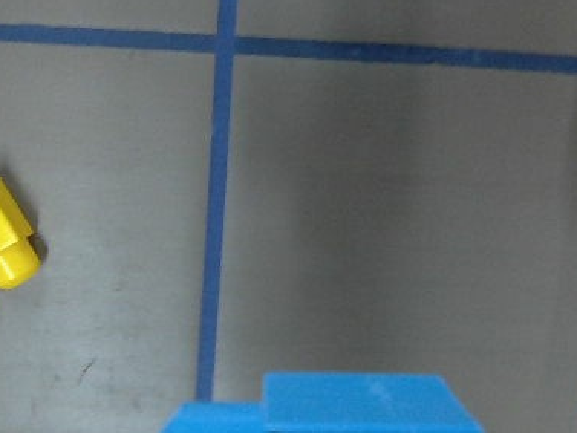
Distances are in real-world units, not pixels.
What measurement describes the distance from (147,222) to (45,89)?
9.4cm

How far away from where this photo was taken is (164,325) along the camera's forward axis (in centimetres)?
41.3

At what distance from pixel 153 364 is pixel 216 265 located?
7.0 centimetres

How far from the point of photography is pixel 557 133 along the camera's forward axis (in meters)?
0.420

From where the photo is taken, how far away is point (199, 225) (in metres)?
0.408

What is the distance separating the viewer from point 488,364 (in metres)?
0.432

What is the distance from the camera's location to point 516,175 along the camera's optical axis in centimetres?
42.0

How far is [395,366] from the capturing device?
1.403 feet

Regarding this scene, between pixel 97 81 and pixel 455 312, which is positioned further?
pixel 455 312

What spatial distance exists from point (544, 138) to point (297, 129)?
0.143 metres

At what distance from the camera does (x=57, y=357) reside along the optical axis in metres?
0.410

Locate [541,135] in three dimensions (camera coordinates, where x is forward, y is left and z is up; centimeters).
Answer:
(41.9, -14.6, 4.7)

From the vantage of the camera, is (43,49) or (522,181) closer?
(43,49)

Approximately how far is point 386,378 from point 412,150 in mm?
285

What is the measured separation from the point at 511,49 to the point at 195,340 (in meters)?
0.248

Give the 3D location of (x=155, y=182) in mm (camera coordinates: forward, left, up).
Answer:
(403, 76, 19)

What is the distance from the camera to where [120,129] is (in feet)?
1.304

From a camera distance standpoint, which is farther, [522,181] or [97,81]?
[522,181]

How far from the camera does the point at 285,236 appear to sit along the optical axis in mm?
413

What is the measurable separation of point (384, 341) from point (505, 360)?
7.5 cm

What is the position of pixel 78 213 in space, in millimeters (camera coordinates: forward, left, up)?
(401, 120, 2)
